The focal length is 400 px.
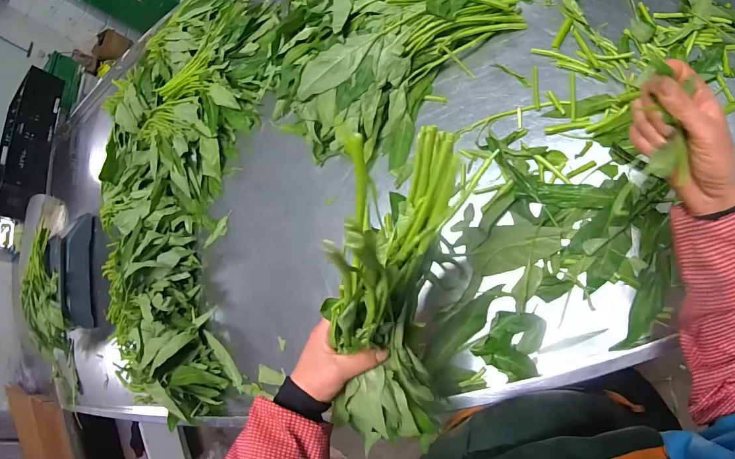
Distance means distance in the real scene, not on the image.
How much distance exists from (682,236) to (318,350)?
0.361 metres

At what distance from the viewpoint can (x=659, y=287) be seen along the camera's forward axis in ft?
1.321

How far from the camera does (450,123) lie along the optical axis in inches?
22.46

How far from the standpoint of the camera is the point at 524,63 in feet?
1.742

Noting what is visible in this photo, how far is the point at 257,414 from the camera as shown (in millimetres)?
373

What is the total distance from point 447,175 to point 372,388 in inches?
9.00

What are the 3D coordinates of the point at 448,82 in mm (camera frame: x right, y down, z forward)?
(119, -228, 585)

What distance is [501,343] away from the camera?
0.488 m

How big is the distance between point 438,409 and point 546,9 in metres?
0.596

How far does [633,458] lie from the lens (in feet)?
0.654

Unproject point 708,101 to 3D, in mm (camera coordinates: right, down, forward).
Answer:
(253, -98, 212)

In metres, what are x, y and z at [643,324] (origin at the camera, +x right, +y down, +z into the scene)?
(0.341, 0.125, 0.410)

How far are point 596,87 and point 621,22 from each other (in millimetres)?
130

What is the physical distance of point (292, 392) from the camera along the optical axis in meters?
0.392

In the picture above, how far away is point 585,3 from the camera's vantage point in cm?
48.7

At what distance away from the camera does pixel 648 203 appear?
41.9 centimetres

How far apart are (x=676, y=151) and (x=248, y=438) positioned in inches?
18.17
